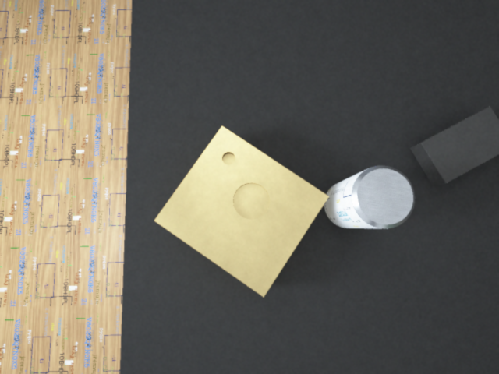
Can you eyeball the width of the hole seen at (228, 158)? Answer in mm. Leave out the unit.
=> 16
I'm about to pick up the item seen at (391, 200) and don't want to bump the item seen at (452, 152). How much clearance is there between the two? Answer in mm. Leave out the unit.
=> 90
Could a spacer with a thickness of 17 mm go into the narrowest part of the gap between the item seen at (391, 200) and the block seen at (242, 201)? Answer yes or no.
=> No
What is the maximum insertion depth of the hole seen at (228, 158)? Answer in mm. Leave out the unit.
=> 9
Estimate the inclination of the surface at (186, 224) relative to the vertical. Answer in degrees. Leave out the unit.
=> 90
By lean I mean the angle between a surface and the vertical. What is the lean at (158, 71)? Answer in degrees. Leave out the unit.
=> 90
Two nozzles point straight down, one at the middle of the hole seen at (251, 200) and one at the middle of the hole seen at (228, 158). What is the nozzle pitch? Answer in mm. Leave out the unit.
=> 59
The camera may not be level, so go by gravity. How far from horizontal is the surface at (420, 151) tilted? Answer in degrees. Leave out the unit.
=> 89
